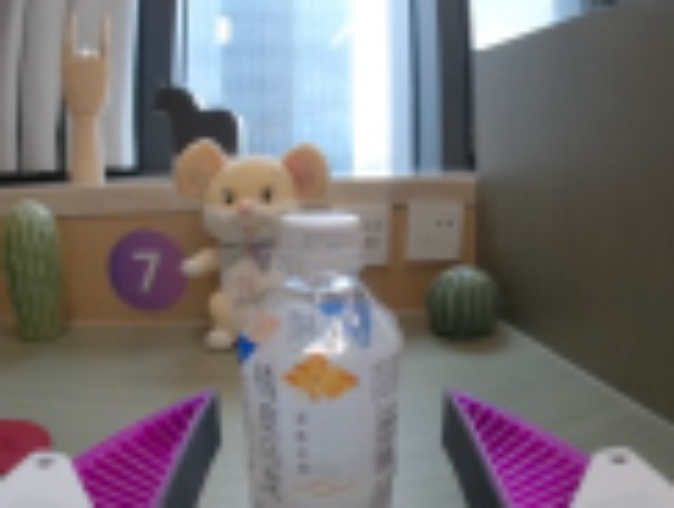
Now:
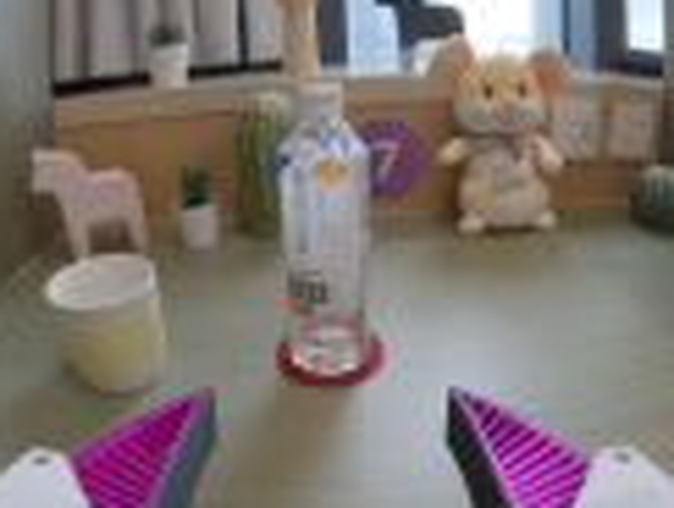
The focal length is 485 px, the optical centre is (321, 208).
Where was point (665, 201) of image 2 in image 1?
[459, 306]
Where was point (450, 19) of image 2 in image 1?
[223, 124]
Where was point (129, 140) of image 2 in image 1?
out of view
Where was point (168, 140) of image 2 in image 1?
out of view
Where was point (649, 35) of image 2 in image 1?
hidden
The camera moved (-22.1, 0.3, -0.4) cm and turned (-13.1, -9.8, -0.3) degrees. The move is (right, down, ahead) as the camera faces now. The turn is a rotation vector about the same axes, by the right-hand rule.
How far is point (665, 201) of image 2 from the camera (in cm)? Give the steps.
In image 1: (459, 306)
Lens distortion: too large to triangulate
Depth by eye ~ 56.6 cm
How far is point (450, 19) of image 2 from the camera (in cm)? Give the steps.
In image 1: (223, 124)
Lens distortion: too large to triangulate
Depth by eye ~ 66.8 cm
